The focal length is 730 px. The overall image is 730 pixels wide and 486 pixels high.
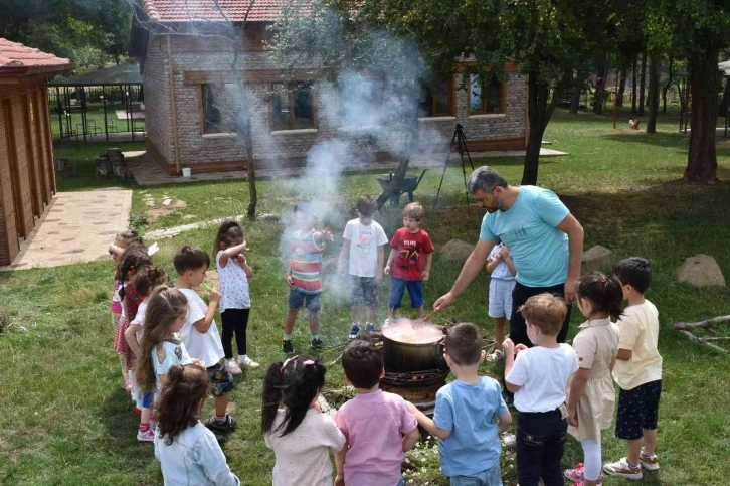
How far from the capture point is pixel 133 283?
207 inches

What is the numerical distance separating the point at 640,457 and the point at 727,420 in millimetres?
1054

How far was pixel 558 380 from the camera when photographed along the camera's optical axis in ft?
12.7

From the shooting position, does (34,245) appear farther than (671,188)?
No

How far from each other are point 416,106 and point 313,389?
10.6m

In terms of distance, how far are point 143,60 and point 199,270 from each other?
22019mm

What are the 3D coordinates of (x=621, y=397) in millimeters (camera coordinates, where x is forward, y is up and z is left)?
(4699, -997, -1654)

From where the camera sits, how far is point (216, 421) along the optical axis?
536cm

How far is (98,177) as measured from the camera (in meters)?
19.7

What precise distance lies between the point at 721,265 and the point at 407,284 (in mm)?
4831

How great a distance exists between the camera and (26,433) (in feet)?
17.9

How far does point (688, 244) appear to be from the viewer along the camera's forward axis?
1070 cm

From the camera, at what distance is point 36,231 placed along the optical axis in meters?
12.9

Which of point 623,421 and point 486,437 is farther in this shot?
point 623,421

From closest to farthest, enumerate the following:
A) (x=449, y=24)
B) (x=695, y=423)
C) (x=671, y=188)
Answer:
(x=695, y=423)
(x=449, y=24)
(x=671, y=188)

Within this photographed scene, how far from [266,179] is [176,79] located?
12.2ft

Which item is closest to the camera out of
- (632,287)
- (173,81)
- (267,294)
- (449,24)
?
(632,287)

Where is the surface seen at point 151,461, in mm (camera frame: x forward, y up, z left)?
(5004, -1496, 1465)

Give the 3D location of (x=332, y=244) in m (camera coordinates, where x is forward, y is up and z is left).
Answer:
(10.49, -0.01, 0.47)

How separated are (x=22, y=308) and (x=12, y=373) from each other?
7.24 feet

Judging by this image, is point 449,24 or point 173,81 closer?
point 449,24

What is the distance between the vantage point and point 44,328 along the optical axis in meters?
7.69

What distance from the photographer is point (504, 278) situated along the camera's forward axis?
635 centimetres
